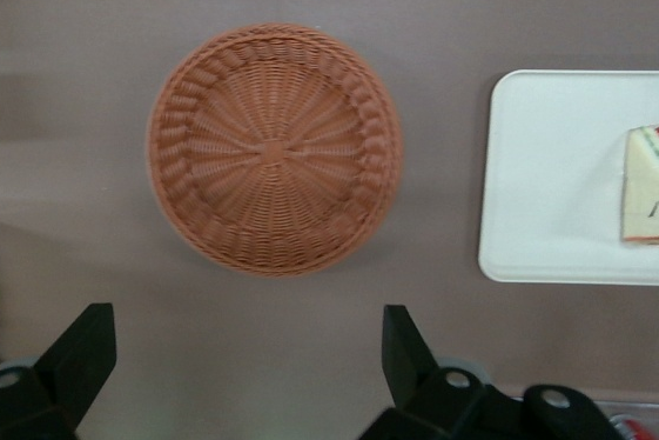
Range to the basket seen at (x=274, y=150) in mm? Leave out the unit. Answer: 562
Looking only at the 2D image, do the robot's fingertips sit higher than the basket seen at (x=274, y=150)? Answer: no
